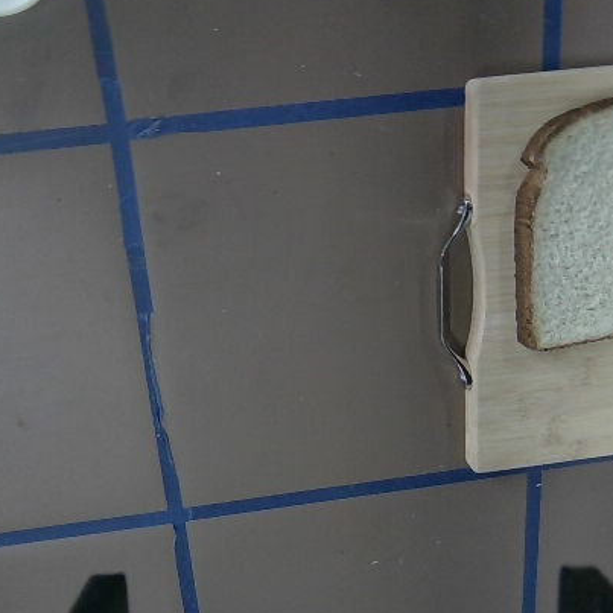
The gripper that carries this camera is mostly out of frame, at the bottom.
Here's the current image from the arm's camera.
Question: Would the gripper have to move left or right to meet the bread at pixel (612, 192)?
Answer: right

Question: End effector frame, image vertical: up or down toward the bread at pixel (612, 192)?
Answer: up

Question: How far must I push the gripper forward so the fingertips line up with the bread at pixel (612, 192), in cm?
Answer: 23.8 centimetres

